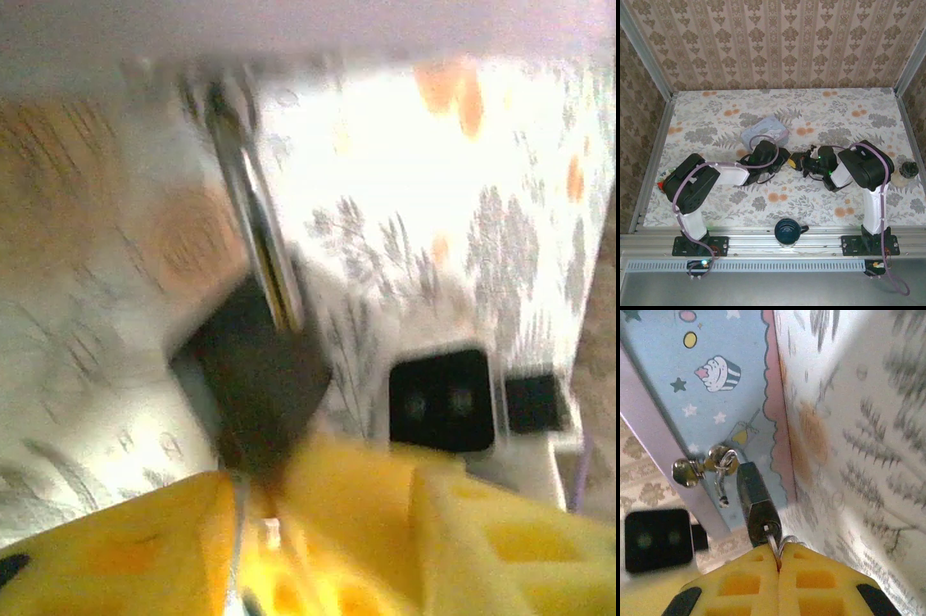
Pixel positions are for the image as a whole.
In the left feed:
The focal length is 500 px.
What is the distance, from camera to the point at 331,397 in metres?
0.17

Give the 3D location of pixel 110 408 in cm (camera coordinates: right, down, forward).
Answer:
(-4.2, 2.1, 10.5)

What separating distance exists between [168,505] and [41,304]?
0.04m

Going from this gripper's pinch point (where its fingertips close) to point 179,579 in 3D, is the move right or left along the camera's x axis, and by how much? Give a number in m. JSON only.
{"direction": "left", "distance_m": 0.018}

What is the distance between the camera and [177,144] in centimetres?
10.8

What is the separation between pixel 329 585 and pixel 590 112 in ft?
1.61

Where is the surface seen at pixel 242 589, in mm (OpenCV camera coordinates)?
(-15, 63, 110)

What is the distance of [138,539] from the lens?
0.07m

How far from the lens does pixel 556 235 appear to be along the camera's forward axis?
1.344ft

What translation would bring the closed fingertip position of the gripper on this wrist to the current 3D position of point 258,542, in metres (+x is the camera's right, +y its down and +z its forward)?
(-0.012, 0.013, 0.008)

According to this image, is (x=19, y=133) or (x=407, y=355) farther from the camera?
(x=407, y=355)

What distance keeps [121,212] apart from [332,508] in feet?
0.23

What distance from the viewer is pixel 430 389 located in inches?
7.51

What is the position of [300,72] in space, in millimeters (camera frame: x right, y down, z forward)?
(-2, -64, 136)

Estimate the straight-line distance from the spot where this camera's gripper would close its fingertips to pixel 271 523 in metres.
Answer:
0.01

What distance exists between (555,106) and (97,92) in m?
0.35

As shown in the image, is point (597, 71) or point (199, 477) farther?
point (597, 71)

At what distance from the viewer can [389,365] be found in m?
0.20

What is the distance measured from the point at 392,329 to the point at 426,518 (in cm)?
12.7

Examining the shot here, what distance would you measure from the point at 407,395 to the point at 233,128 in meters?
0.12

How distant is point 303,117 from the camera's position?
139mm

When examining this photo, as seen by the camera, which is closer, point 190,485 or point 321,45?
point 190,485

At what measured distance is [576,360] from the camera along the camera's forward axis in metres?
0.63

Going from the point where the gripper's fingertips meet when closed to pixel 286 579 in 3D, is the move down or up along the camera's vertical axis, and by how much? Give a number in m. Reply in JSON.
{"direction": "down", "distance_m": 0.020}

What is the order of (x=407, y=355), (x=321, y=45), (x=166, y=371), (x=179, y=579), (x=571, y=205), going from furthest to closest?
1. (x=571, y=205)
2. (x=407, y=355)
3. (x=321, y=45)
4. (x=166, y=371)
5. (x=179, y=579)

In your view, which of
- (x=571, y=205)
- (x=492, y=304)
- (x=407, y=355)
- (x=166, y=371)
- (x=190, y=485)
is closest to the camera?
(x=190, y=485)

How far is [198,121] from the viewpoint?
11.2 cm
